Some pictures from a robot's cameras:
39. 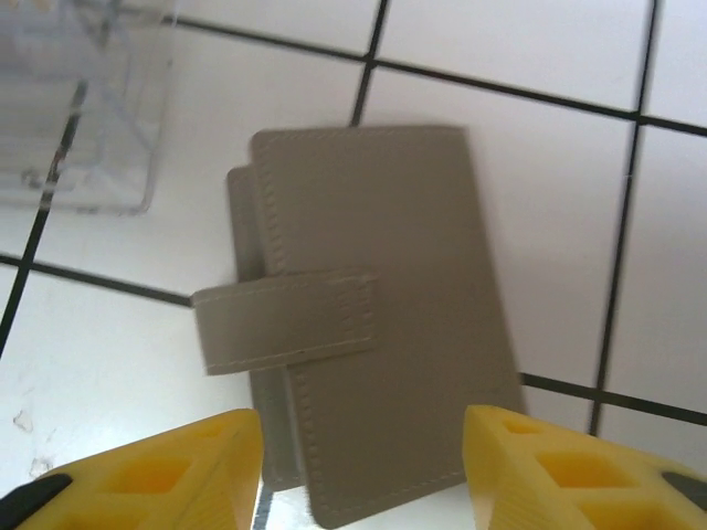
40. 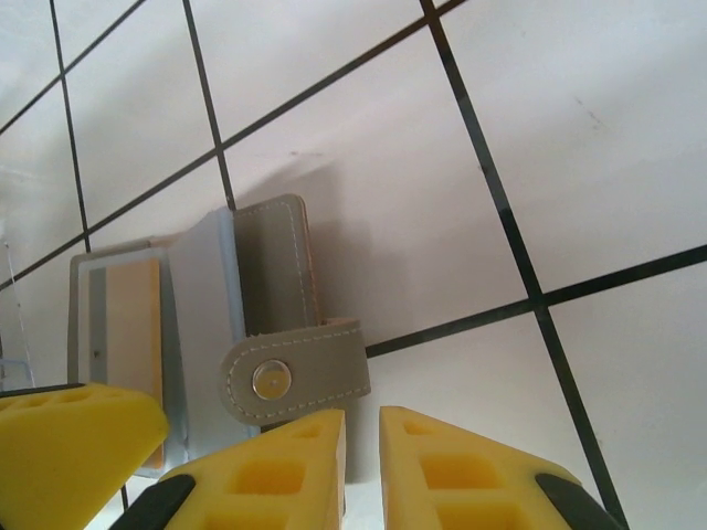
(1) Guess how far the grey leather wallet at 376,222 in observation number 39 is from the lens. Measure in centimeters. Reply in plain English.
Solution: The distance between the lens and the grey leather wallet at 376,222 in observation number 39 is 12.8 centimetres.
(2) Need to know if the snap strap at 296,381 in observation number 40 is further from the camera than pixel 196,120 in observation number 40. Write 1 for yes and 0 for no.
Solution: 0
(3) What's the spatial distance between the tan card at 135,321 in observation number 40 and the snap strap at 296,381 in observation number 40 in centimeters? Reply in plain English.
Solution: A string stretched from the tan card at 135,321 in observation number 40 to the snap strap at 296,381 in observation number 40 would measure 11.0 centimetres.
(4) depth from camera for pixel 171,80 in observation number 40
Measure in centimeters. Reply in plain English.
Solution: The camera's distance to pixel 171,80 in observation number 40 comes out to 20.4 centimetres.
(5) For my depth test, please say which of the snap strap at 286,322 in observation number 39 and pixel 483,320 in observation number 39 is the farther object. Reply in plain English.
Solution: When the snap strap at 286,322 in observation number 39 and pixel 483,320 in observation number 39 are compared by camera distance, the farther is pixel 483,320 in observation number 39.
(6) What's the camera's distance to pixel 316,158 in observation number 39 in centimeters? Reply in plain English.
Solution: Pixel 316,158 in observation number 39 has a depth from the camera of 12.4 centimetres.
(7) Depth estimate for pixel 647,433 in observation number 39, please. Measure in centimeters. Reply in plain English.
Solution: Seen from the camera, pixel 647,433 in observation number 39 lies at a depth of 14.2 centimetres.
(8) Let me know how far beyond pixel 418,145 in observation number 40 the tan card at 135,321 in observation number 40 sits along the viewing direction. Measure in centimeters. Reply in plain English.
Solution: The distance from the camera to the tan card at 135,321 in observation number 40 minus the distance to pixel 418,145 in observation number 40 comes out to 4.0 centimetres.
